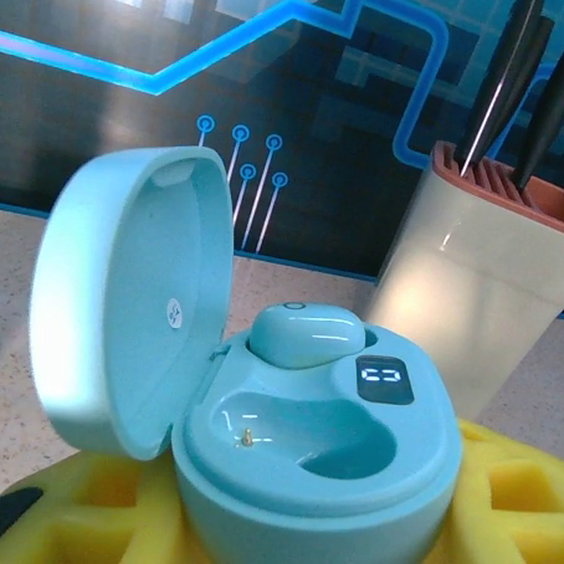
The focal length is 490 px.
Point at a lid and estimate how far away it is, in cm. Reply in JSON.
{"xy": [126, 297], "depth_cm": 6.5}
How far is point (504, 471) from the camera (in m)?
0.067
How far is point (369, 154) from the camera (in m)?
0.549
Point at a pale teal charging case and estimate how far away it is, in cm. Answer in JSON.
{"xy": [318, 446], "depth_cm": 6.7}
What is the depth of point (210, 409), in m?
0.065
